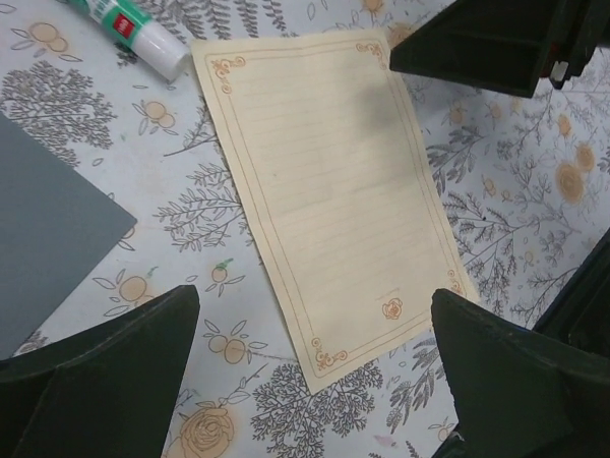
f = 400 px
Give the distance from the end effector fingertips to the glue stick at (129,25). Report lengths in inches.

6.4 inches

